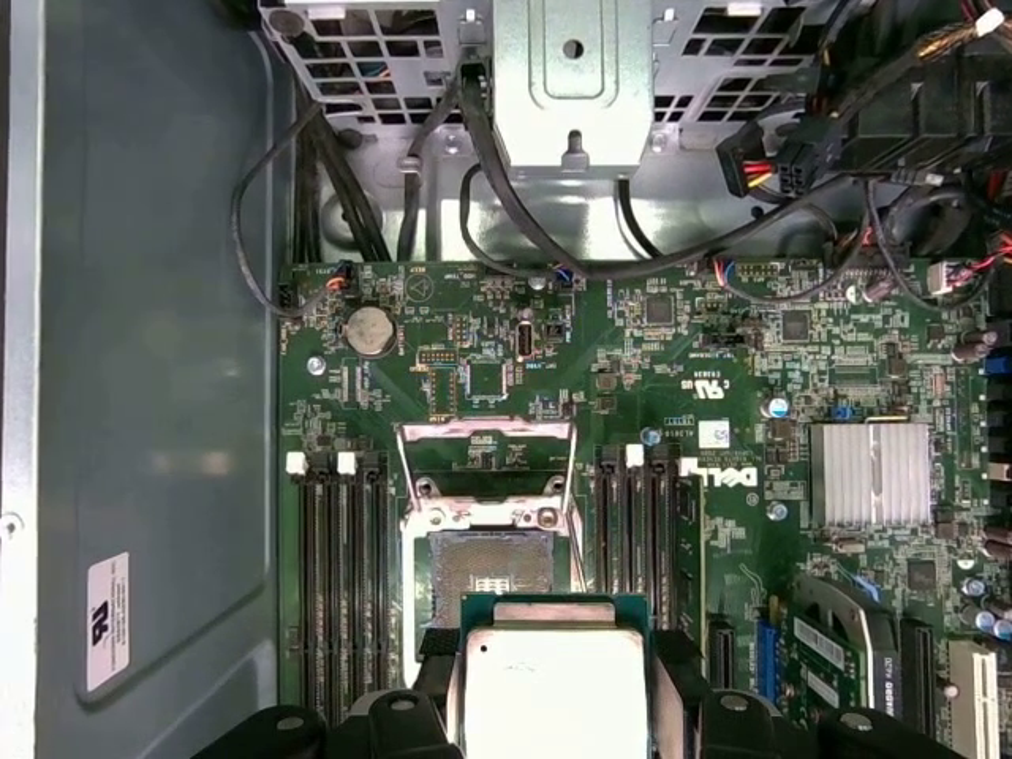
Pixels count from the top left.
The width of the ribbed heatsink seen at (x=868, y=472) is 5 centimetres.
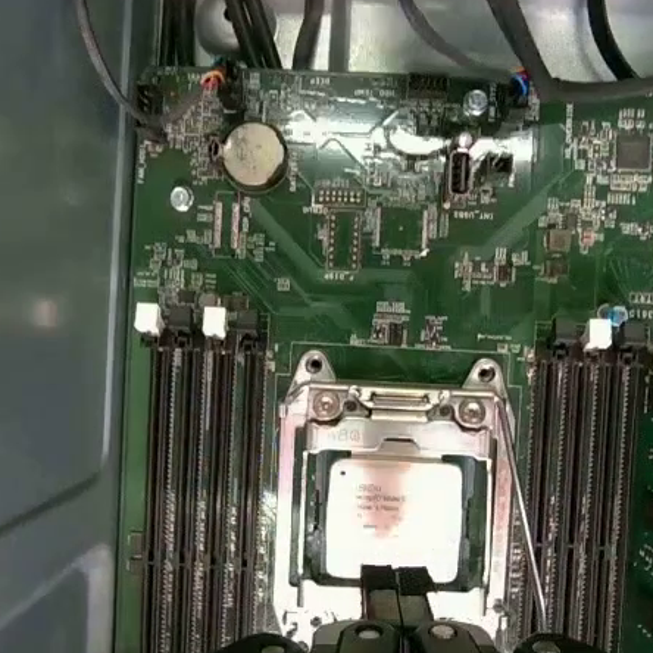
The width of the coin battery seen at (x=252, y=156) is 2 centimetres.
